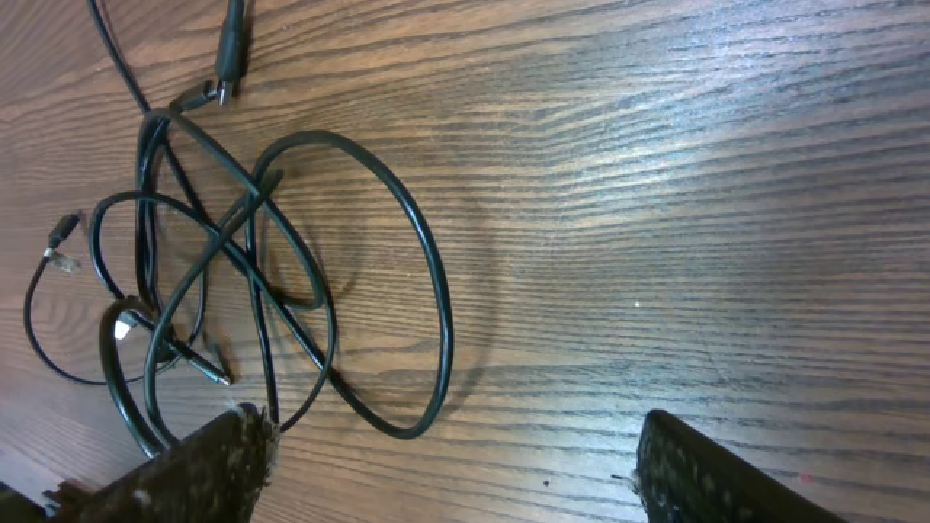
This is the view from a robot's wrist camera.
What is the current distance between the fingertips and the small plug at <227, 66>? around 216 mm
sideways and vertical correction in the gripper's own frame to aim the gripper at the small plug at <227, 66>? left: 114 mm, up: 62 mm
